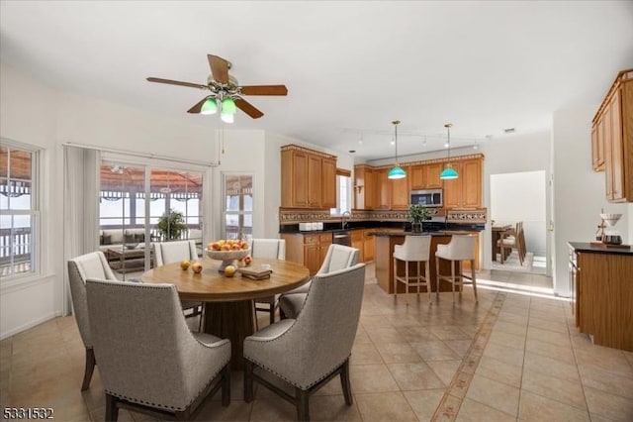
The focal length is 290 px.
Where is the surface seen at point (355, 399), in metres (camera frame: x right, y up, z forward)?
(0.26, -1.25, 1.94)

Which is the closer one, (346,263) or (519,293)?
(346,263)

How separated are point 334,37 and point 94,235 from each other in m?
3.60

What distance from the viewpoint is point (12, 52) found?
2613 millimetres

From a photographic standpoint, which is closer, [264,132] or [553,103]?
[553,103]

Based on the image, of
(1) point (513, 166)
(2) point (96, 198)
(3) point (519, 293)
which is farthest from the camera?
(1) point (513, 166)

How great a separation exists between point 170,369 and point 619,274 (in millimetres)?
3628

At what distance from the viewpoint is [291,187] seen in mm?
5238

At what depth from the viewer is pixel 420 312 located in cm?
357

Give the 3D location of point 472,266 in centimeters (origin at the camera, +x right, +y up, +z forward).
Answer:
(215, -77, 403)

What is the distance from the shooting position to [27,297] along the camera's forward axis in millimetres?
3100

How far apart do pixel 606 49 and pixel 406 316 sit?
3185 mm

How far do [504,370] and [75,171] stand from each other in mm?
4805

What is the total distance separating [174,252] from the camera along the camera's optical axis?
3246 mm

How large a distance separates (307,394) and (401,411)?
0.64m

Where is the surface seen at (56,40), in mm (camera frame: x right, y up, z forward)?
(-2156, 1417, 2430)

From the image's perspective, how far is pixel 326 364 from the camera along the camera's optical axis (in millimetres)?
1676

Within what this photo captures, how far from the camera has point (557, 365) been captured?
2.36m

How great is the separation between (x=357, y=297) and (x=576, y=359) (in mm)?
2184

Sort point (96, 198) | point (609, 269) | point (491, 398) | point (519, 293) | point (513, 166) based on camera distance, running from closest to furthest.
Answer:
point (491, 398), point (609, 269), point (96, 198), point (519, 293), point (513, 166)

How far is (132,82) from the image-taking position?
320cm

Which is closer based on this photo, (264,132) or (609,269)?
(609,269)

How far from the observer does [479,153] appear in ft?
20.2
